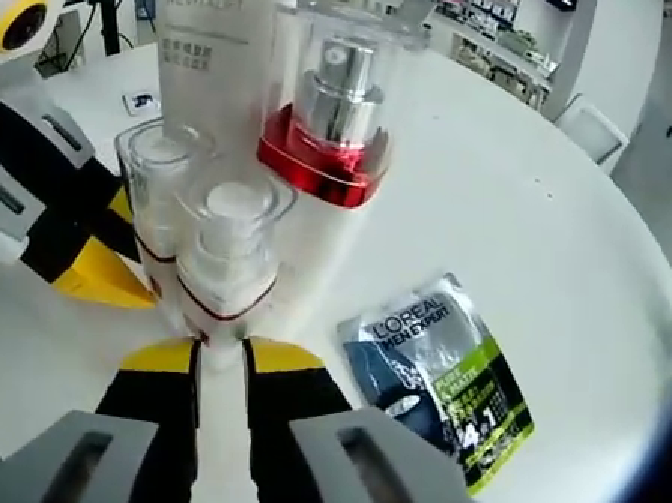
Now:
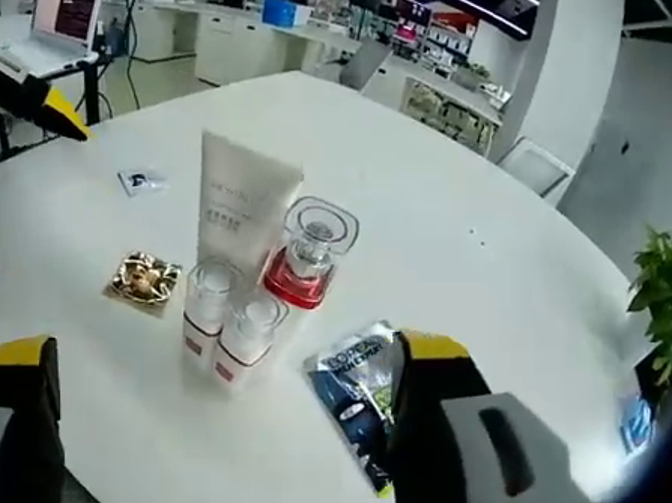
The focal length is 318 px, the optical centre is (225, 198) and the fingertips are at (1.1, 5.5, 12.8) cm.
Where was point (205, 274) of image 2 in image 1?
[146, 137]
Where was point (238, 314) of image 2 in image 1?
[197, 210]
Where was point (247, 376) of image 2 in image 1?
[229, 335]
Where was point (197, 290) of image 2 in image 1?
[133, 165]
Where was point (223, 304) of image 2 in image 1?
[173, 191]
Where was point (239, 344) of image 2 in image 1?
[209, 278]
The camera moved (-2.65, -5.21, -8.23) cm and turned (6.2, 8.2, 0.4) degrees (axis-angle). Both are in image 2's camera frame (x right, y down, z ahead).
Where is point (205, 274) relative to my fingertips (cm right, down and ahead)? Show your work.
In image 1: (146, 137)
Lens distortion: small
Corrected for the turn = (146, 137) rotated by (-6.2, -8.2, -0.4) degrees = (97, 171)
Shift in x = 97 − 205 = -108 px
Pixels from centre = 97 − 225 = -128 px
Depth = (focal length × move right − pixels from centre × move ahead) ÷ shift = (318 × (-2.65) − (-128) × (-8.23)) ÷ (-108) = (-842.7 − 1053.44) ÷ (-108) = -1896.14 ÷ (-108) = 17.6 cm
Right of the camera ≈ -1.2 cm
Down from the camera ≈ 4.3 cm
Offset = (right, down, depth) − fingertips = (-1.2, 4.3, 17.6) − (1.1, 5.5, 12.8) = (-2.3, -1.2, 4.8) cm
If I closed now, would that point be between the fingertips? no
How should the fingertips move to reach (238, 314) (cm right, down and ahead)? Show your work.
In image 1: (197, 210)
Lens distortion: small
Corrected for the turn = (197, 210) rotated by (-6.2, -8.2, -0.4) degrees = (150, 246)
Shift in x = 150 − 238 = -88 px
Pixels from centre = 150 − 225 = -75 px
Depth = (focal length × move right − pixels from centre × move ahead) ÷ shift = (318 × (-2.65) − (-75) × (-8.23)) ÷ (-88) = (-842.7 − 617.25) ÷ (-88) = -1459.95 ÷ (-88) = 16.6 cm
Right of the camera ≈ 0.7 cm
Down from the camera ≈ 6.4 cm
Offset = (right, down, depth) − fingertips = (0.7, 6.4, 16.6) − (1.1, 5.5, 12.8) = (-0.4, 0.9, 3.8) cm
If I closed now, would that point be between the fingertips? no
